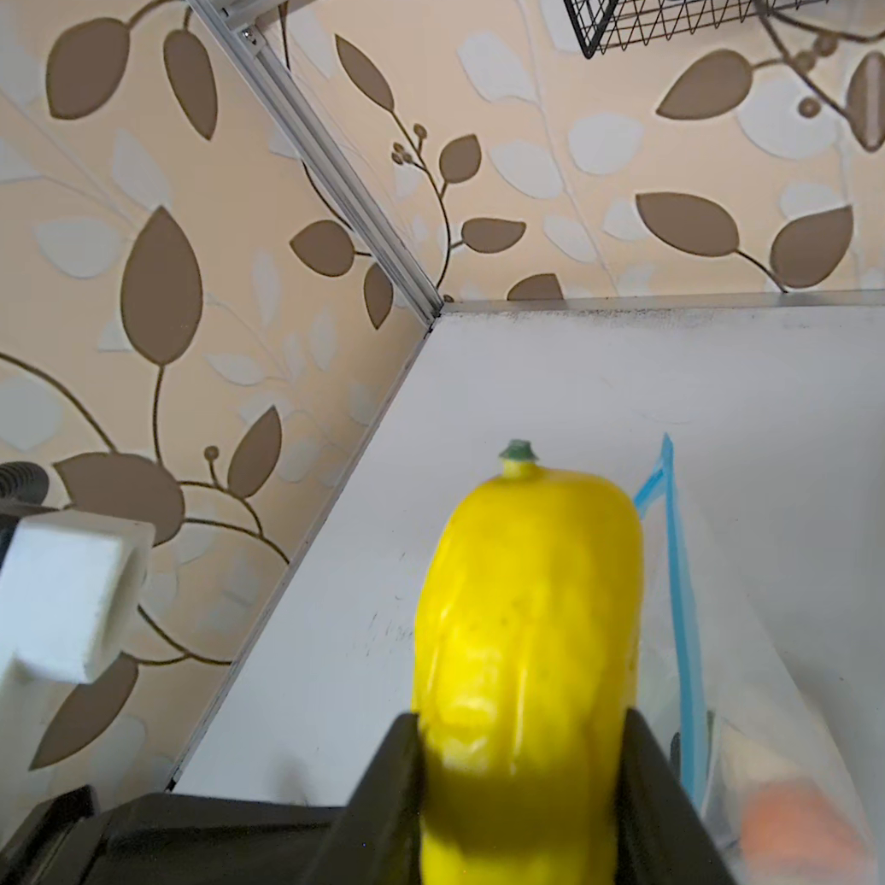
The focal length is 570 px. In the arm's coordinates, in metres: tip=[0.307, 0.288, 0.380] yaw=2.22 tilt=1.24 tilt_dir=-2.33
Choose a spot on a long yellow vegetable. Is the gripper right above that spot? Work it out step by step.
Long yellow vegetable: at (528, 629)
Spot straight below the gripper: (511, 743)
Gap right in the picture ≈ 0.013 m
Gap up in the picture ≈ 0.006 m
Picture right, in the arm's axes = (cos(yaw), sin(yaw)) = (cos(2.22), sin(2.22)) = (-0.605, 0.797)
Picture up, in the arm's axes = (-sin(yaw), cos(yaw)) = (-0.797, -0.605)
Move = gap right × picture right + gap up × picture up = 0.013 × (-0.605, 0.797) + 0.006 × (-0.797, -0.605) = (-0.013, 0.007) m
Goal = tip + move = (0.307, 0.288) + (-0.013, 0.007) = (0.294, 0.295) m
Distance to move = √((-0.013)² + 0.007²) = 0.015 m
Lined up (within 0.02 m)? 0.015 < 0.02, so yes
